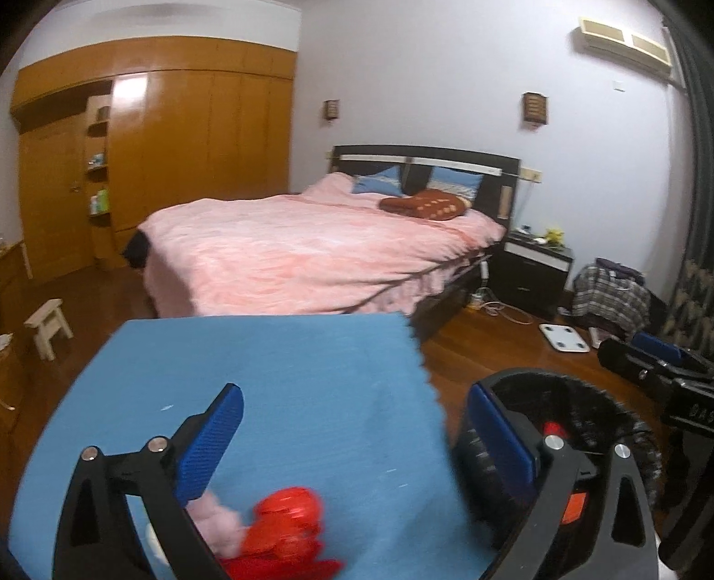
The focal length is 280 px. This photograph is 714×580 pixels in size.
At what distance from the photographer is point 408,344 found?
18.48 inches

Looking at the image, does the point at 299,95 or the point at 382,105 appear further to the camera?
the point at 299,95

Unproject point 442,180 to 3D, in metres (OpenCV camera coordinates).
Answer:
(0.667, -0.862, 2.009)

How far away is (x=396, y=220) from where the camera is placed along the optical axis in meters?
1.430

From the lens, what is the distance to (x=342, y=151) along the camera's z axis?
9.068 ft

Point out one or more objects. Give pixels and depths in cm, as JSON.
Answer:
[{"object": "bed", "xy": [318, 253], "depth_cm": 82.7}, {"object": "blue table", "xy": [286, 367], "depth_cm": 39.4}]

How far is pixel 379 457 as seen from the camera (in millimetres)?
266

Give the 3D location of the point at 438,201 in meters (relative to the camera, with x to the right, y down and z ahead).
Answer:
(0.522, -0.570, 1.682)

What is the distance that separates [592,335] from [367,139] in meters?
2.623

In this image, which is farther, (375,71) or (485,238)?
(375,71)

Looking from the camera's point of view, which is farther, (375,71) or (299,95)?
(299,95)

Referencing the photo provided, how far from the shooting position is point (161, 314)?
1140 millimetres

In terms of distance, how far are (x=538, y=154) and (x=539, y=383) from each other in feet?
6.545

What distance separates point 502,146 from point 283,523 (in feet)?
7.836

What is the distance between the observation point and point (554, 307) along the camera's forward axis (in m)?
1.533

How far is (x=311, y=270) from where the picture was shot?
763 mm

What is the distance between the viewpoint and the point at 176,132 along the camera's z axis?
2143mm

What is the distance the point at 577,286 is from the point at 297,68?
3954 mm
